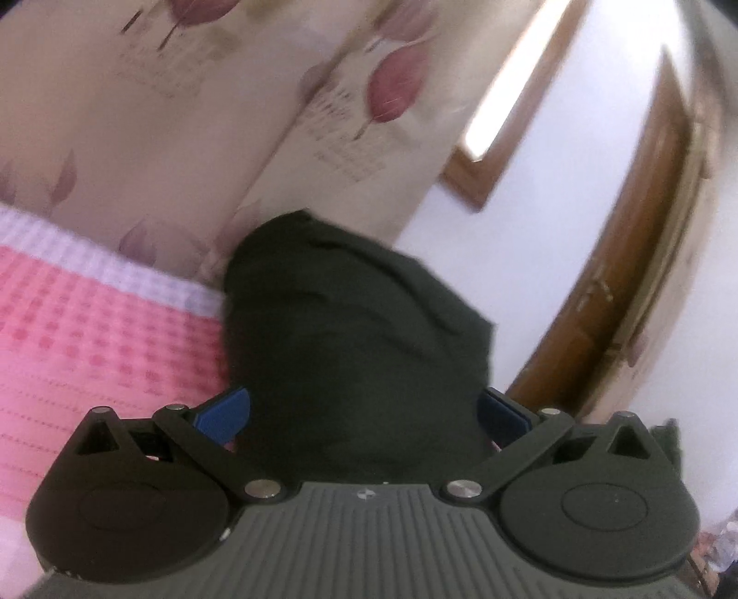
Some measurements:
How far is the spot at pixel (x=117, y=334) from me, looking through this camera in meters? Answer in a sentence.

That's 0.256 meters.

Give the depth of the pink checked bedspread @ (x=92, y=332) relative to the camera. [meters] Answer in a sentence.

I'd say 0.232 meters.

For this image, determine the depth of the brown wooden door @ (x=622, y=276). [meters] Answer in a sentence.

I'd say 1.004 meters.

